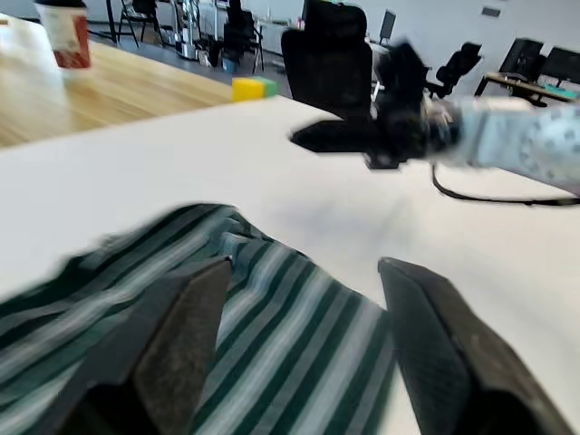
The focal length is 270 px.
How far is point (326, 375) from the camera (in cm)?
16.7
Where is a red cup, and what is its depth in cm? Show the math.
Pixel: (66, 31)
Edge pixels: (47, 35), (88, 32)
Size in pixels = √((88 - 47)² + (35 - 32)²) = 41 px
Real size ≈ 7.1 cm
Distance from the camera = focal length · real size / size in pixels = 270 · 7.1 / 41 = 46.8 cm
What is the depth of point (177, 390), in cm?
6.2
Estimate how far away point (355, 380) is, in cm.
16.9
